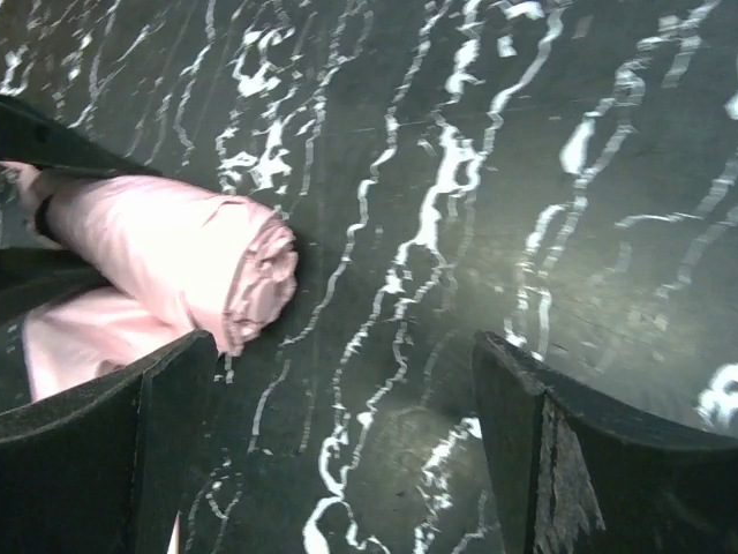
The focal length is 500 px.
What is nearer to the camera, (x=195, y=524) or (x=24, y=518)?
(x=24, y=518)

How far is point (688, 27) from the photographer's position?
230 mm

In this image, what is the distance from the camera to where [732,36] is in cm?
22.4

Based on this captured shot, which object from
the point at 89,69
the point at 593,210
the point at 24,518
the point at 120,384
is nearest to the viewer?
the point at 24,518

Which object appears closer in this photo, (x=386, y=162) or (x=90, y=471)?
(x=90, y=471)

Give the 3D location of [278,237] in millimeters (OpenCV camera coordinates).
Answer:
(-43, -19, 236)

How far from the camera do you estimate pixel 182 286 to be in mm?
223

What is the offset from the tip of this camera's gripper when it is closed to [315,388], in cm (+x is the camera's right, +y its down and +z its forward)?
(-1.9, 3.9, 11.2)

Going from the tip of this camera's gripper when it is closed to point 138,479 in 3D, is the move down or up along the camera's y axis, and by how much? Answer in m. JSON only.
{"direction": "down", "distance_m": 0.021}

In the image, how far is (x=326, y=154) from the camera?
0.897 feet

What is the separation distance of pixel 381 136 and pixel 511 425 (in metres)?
0.190

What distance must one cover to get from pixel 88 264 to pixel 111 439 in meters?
0.195

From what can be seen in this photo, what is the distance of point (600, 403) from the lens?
0.090m

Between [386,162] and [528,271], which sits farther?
[386,162]

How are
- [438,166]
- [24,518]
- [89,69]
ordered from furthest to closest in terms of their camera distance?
[89,69] > [438,166] > [24,518]

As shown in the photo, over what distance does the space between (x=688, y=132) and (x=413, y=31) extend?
0.471 feet

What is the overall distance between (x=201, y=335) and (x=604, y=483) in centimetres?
10.9

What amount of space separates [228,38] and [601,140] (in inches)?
8.59

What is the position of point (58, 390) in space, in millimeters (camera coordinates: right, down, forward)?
(-145, 53, 230)

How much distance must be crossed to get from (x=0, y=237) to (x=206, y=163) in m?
0.163

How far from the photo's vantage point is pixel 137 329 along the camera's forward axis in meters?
0.244

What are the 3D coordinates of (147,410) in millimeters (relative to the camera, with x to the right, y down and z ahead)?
(-46, 27, 102)

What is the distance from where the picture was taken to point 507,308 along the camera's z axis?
238 mm

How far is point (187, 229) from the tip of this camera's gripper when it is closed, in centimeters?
11.5

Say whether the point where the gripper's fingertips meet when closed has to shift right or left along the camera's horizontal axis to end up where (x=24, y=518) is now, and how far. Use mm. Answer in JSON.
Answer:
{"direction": "left", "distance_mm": 37}

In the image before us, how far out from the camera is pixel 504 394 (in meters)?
0.116

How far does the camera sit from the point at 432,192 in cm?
25.5
